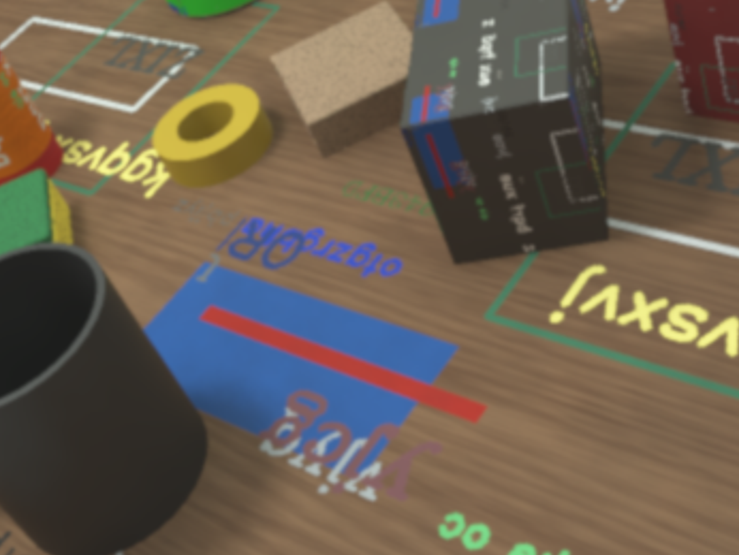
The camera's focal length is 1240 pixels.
Question: Please tell me whether the box @ [507, 99] or pixel [631, 101] is farther from the camera.
Answer: Of the box @ [507, 99] and pixel [631, 101], the one with the larger depth is pixel [631, 101].

Question: Seen from the camera, which is farther off, pixel [274, 220] or pixel [492, 54]?
Answer: Of pixel [274, 220] and pixel [492, 54], the camera is farther from pixel [274, 220].

Question: Find the depth of pixel [137, 504]. (in centimetres)
Answer: Measured from the camera, pixel [137, 504] is 47.0 cm away.

Question: Find the distance between pixel [114, 487] and the camera. (in centimetres)
Answer: Pixel [114, 487] has a depth from the camera of 46.0 cm.

Question: What's the camera's distance to pixel [122, 457] in centimetres?
Answer: From the lens, pixel [122, 457] is about 45.6 cm away.

Question: What's the spatial distance between the box @ [507, 99] and pixel [477, 255] in centimetres?
Answer: A straight line from the box @ [507, 99] to pixel [477, 255] would be 8.1 cm long.

Question: Depth of pixel [477, 255] from the viewer in centimetres?
Answer: Pixel [477, 255] appears at a camera distance of 52.3 cm.

Question: what's the real distance pixel [114, 487] to pixel [137, 504]
(in centimetres)
Answer: The real-world distance between pixel [114, 487] and pixel [137, 504] is approximately 1.5 cm.

